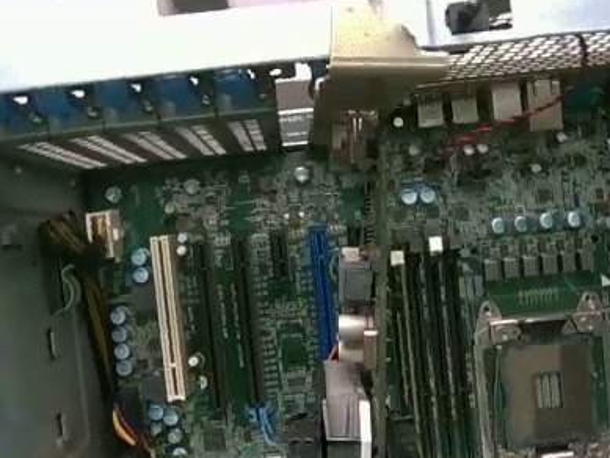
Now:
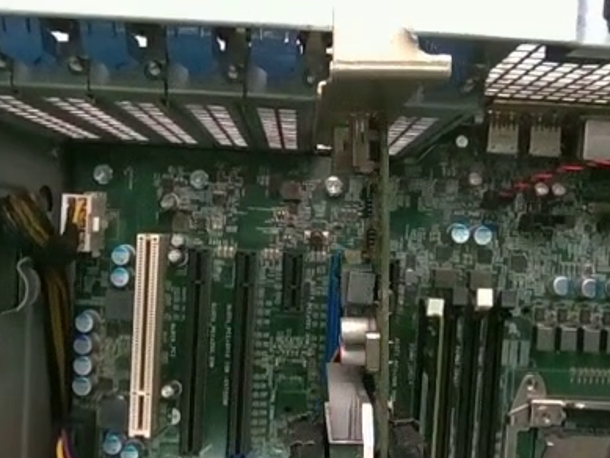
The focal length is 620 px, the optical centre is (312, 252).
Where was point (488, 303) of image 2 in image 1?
[439, 248]
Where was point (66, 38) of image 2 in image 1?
[83, 94]
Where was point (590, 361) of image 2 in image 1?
[533, 284]
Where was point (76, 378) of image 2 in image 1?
[118, 362]
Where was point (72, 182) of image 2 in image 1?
[90, 205]
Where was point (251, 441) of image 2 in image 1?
[268, 392]
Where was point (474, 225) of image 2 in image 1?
[419, 187]
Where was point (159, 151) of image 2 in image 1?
[156, 168]
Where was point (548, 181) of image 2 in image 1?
[471, 142]
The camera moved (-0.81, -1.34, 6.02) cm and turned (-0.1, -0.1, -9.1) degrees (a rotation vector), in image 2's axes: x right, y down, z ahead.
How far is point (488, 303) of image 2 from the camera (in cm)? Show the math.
Match in image 1: (439, 248)
Lens distortion: small
Corrected for the turn = (439, 248) rotated by (0.1, 0.1, 9.1) degrees = (439, 267)
Parallax in x = 439 - 488 = -49 px
Pixels from centre = 439 - 312 = 127 px
Depth = (focal length * move right - pixels from centre * move ahead) / parallax = (620 * (-0.81) - 127 * 6.02) / (-49) = (-502.2 - 764.54) / (-49) = -1266.74 / (-49) = 25.9 cm
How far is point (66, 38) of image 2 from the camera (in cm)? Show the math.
Match in image 1: (83, 94)
Lens distortion: small
Corrected for the turn = (83, 94) rotated by (0.1, 0.1, 9.1) degrees = (112, 59)
Parallax in x = 112 - 66 = 46 px
Pixels from centre = 112 - 312 = -200 px
Depth = (focal length * move right - pixels from centre * move ahead) / parallax = (620 * (-0.81) - (-200) * 6.02) / 46 = (-502.2 - (-1204)) / 46 = 701.8 / 46 = 15.3 cm
